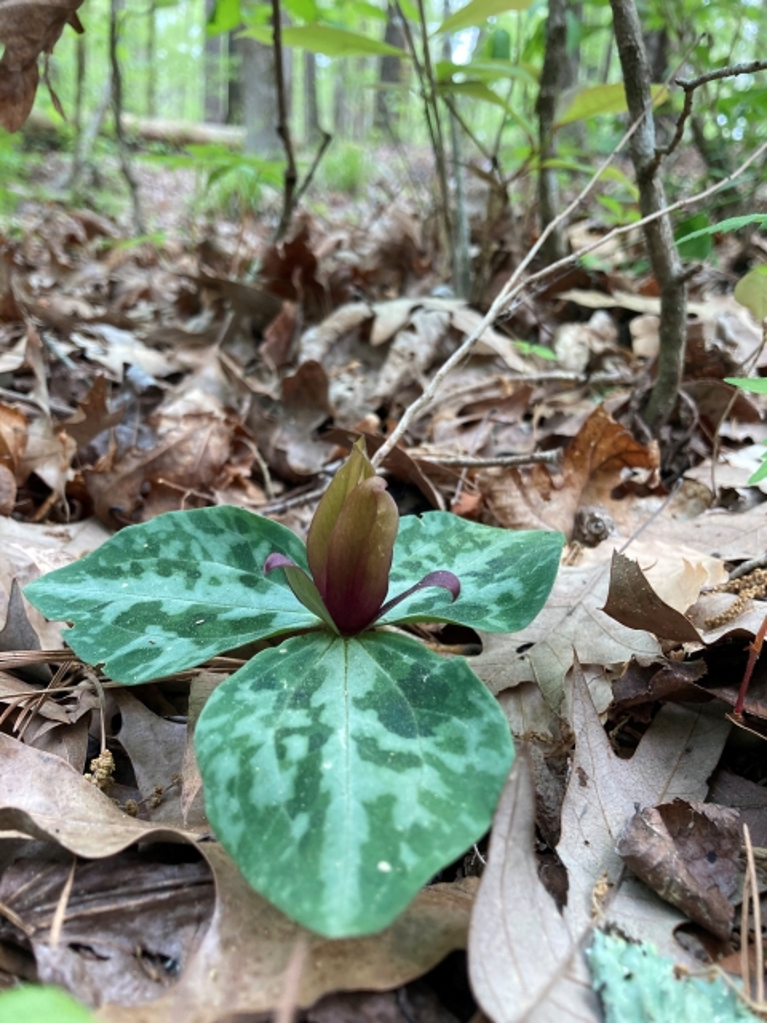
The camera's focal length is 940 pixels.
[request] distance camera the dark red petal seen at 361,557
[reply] 25.5 cm.
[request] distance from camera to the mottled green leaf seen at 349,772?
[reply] 21.5 cm.
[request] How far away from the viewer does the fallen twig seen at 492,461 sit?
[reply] 39.5 cm.
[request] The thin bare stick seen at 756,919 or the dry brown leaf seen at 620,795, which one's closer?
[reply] The thin bare stick.
